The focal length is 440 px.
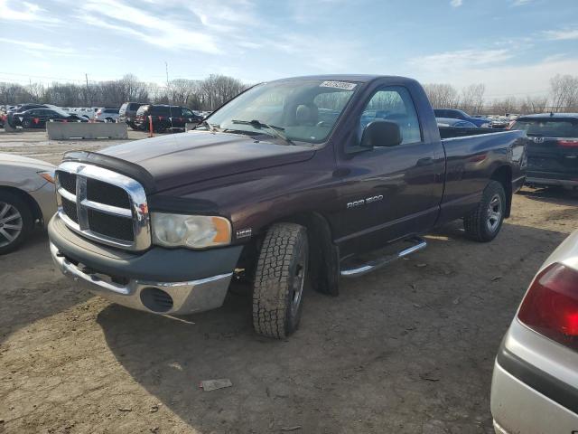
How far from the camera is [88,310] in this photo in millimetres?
3539

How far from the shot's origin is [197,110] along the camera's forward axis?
50.2m

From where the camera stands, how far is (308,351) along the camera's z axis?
9.93 feet

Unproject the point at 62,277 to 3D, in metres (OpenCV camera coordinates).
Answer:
(-2.20, 0.58, 4.23)

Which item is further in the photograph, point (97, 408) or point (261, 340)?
point (261, 340)

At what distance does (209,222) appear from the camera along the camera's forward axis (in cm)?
259

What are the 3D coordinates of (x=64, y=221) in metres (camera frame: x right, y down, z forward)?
(-1.66, 0.04, 3.24)

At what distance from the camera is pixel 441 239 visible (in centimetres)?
585

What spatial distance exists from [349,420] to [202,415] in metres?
0.80

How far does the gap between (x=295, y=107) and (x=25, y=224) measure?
332 cm

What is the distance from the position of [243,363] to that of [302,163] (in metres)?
1.42

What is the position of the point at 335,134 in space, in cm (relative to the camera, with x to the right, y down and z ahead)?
(36, -65, 341)

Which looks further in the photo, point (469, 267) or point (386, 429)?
point (469, 267)

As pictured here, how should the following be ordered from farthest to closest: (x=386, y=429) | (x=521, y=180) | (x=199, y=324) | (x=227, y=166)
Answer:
1. (x=521, y=180)
2. (x=199, y=324)
3. (x=227, y=166)
4. (x=386, y=429)

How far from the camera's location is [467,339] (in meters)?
3.28

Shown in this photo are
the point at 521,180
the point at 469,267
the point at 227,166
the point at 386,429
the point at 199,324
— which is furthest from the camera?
the point at 521,180

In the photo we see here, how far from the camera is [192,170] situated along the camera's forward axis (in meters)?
2.71

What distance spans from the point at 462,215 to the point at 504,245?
954mm

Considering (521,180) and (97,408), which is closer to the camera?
(97,408)

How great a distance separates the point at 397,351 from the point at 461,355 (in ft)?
1.45

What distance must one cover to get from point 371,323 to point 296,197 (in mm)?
1233

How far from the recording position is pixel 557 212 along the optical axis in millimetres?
7738

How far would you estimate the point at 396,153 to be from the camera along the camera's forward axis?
3854 mm
